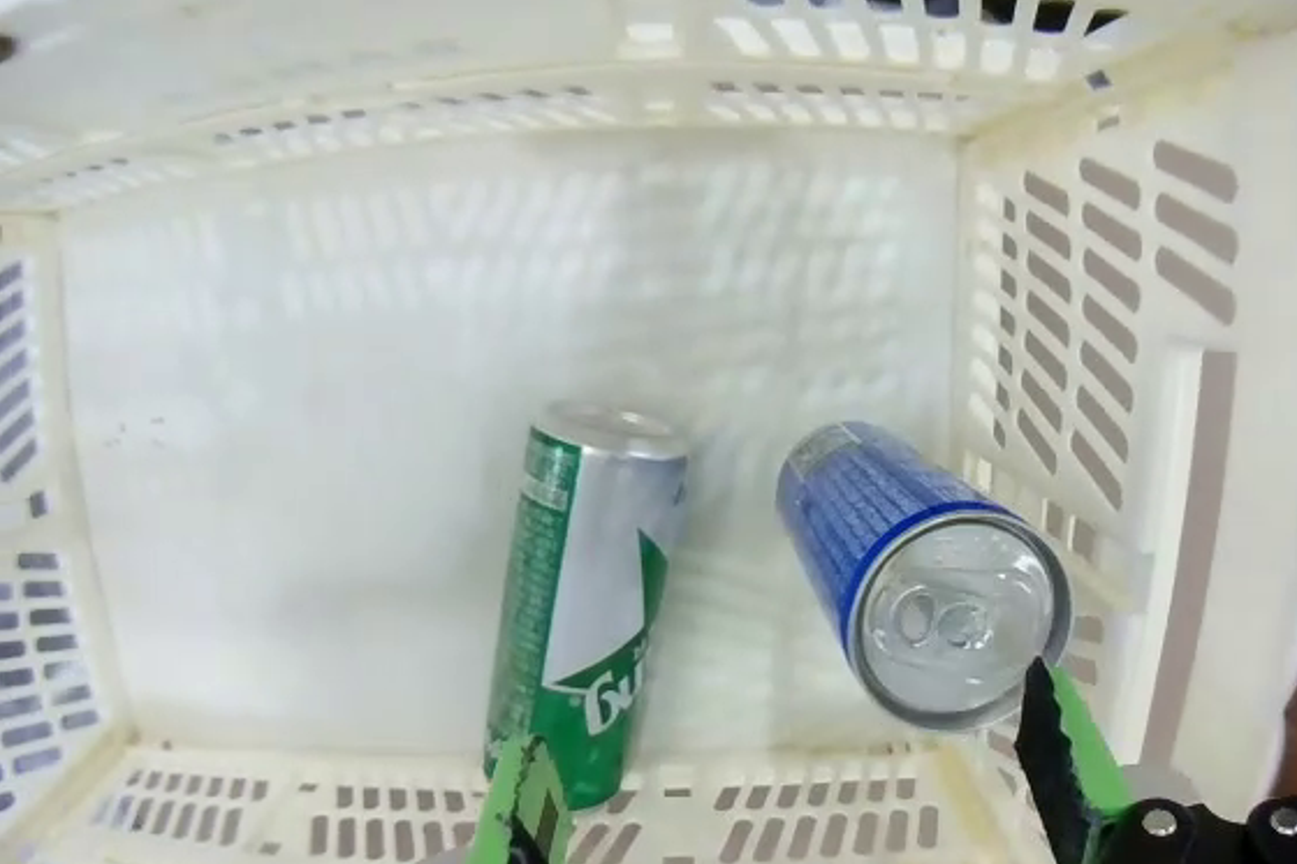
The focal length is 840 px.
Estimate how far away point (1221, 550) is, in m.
0.142
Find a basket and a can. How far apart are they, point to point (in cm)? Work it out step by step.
Basket: pixel (1082, 216), depth ≈ 19.1 cm
Can: pixel (598, 524), depth ≈ 24.7 cm
Difference in the image plane ≈ 15.0 cm
Depth difference = 24.7 - 19.1 = 5.6 cm
Straight-line distance = √(difference in the image plane² + depth difference²) = √(15.0² + 5.6²) = 16.0 cm
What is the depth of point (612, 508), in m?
0.246
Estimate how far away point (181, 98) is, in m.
0.145
